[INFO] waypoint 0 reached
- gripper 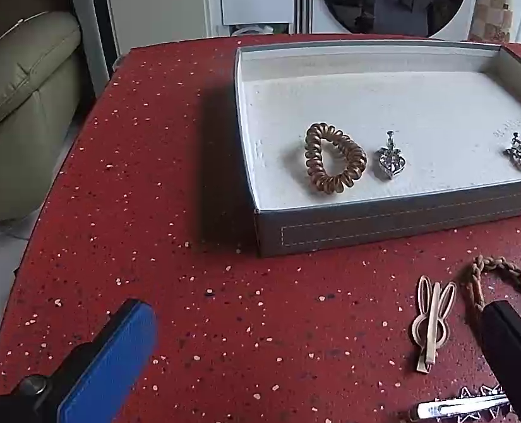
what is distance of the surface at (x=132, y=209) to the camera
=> I'd estimate 24.9 cm.
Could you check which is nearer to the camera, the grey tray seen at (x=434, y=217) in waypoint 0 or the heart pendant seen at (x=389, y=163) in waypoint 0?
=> That would be the grey tray.
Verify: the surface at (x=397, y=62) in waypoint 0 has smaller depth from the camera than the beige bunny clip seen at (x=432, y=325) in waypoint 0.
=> no
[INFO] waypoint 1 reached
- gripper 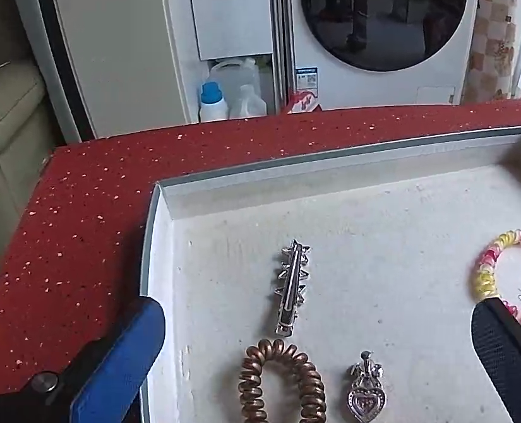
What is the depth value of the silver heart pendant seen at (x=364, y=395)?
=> Maybe 16.2 cm.
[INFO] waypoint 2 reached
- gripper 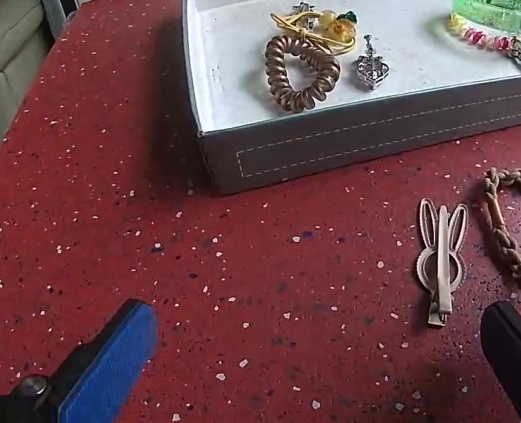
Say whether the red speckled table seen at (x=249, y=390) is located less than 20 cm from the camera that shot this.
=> yes
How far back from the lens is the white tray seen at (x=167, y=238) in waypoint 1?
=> The white tray seen at (x=167, y=238) in waypoint 1 sits about 24.9 cm away.
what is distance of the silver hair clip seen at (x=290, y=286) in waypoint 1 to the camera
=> Estimated at 21.1 cm.
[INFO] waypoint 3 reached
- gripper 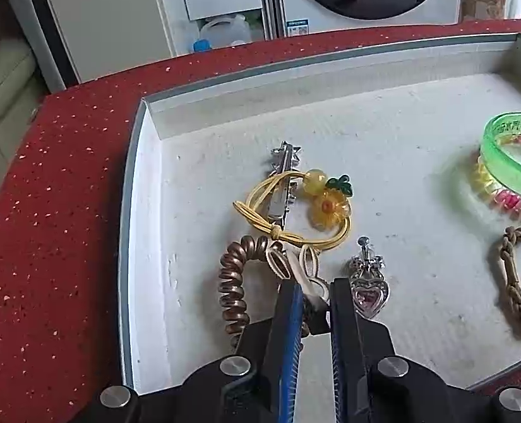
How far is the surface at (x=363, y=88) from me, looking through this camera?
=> Around 25.1 cm.
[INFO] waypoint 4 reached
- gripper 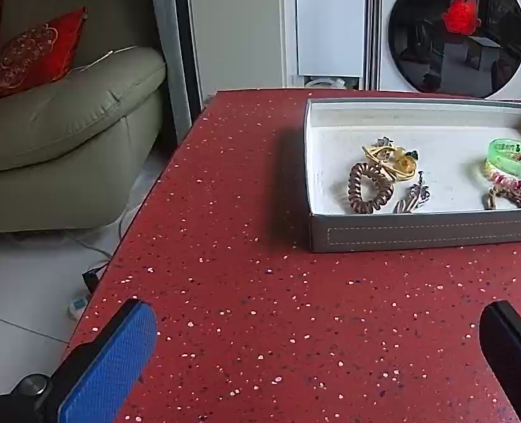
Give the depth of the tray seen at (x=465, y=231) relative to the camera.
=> The depth is 25.8 cm.
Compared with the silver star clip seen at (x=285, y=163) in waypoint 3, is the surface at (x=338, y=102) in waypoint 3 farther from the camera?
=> yes
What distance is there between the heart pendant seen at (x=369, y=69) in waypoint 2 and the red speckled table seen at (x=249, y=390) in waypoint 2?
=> It comes to 17.0 cm.
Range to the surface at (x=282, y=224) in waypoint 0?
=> The depth is 19.1 cm.
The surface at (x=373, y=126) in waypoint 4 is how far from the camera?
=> The depth is 42.7 cm.
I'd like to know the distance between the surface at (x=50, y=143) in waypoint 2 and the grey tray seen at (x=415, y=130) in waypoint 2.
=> 21.2 cm or so.
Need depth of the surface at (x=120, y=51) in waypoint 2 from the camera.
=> 27.6 cm, roughly.
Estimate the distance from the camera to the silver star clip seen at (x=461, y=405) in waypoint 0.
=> Roughly 13.6 cm from the viewpoint.
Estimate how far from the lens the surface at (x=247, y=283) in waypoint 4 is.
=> 27.1 cm from the camera.
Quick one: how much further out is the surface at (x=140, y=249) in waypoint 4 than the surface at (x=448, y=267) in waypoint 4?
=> Looks like 5.5 cm.
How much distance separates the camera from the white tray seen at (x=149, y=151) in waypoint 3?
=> 22.9 cm or so.
